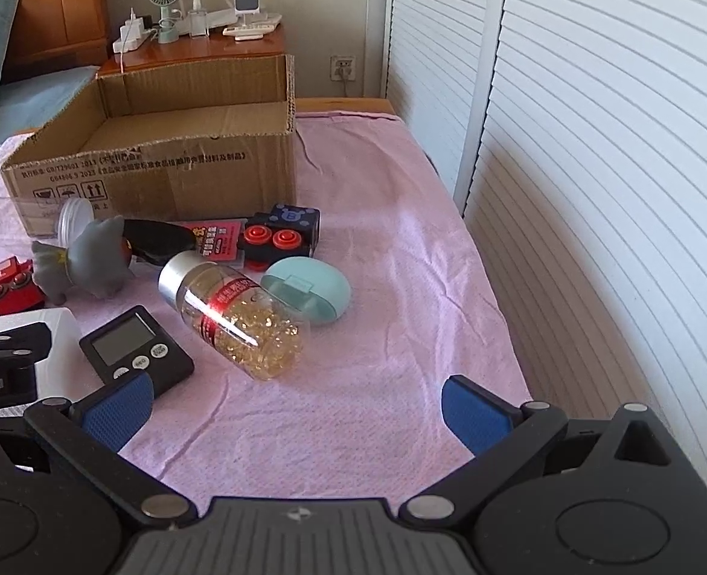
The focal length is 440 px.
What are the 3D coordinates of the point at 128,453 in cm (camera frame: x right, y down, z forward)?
(-11.9, 9.2, 21.0)

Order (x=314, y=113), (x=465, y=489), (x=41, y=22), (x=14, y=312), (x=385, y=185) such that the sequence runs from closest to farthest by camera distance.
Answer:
1. (x=465, y=489)
2. (x=14, y=312)
3. (x=385, y=185)
4. (x=314, y=113)
5. (x=41, y=22)

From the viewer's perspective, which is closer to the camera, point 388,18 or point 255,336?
point 255,336

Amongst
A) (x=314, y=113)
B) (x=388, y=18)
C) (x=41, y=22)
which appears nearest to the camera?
(x=314, y=113)

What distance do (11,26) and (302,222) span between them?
1.221 metres

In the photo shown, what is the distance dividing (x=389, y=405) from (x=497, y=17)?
0.602 m

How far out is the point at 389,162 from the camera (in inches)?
17.17

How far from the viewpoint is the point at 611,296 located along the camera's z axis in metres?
0.430

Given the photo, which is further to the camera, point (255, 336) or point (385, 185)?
point (385, 185)

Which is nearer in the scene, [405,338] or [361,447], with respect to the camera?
[361,447]

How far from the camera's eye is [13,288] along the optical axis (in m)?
0.254

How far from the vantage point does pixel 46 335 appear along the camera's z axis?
0.598ft

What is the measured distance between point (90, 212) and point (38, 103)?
79.4 cm

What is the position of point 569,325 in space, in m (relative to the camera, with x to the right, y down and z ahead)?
(0.270, 0.048, 0.513)

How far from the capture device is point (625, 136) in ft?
1.236

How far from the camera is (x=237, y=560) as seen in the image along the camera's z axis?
0.046 meters

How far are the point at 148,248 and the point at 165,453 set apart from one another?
153 mm

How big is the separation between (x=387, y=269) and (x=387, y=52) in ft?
3.972

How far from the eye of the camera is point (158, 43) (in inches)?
40.20

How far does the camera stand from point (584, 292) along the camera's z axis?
1.566ft

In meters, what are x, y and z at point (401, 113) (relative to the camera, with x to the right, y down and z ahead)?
(0.152, -0.510, 1.259)

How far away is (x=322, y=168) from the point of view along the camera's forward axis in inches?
17.01

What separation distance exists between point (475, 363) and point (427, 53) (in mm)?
937
